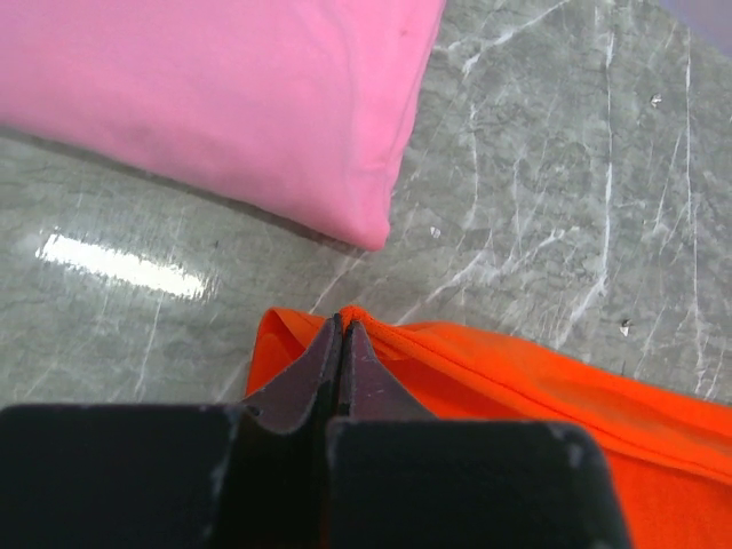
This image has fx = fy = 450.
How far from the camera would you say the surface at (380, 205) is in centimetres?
22.5
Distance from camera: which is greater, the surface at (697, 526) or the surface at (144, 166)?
surface at (697, 526)
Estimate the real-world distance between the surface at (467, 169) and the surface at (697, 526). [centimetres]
32.5
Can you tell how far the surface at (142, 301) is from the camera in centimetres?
20.6
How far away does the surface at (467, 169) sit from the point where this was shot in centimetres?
28.7
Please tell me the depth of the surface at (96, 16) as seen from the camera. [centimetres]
18.1
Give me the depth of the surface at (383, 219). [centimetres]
22.5
